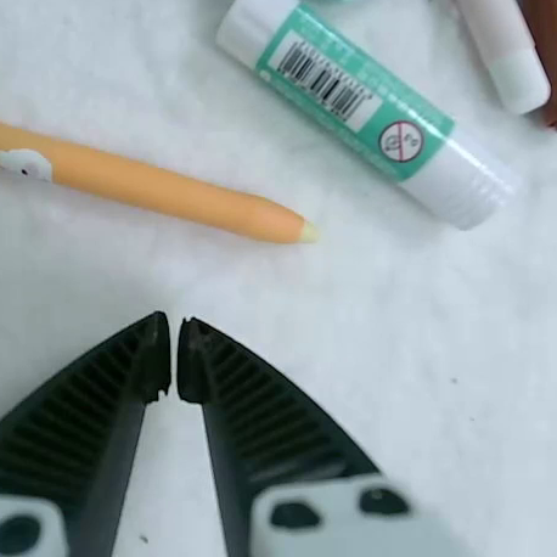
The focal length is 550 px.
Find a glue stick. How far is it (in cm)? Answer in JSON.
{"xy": [367, 101], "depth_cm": 14.3}
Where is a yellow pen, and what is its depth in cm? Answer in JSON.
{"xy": [52, 158], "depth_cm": 13.2}
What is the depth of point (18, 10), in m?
0.146
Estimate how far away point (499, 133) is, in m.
0.167
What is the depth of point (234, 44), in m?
0.147
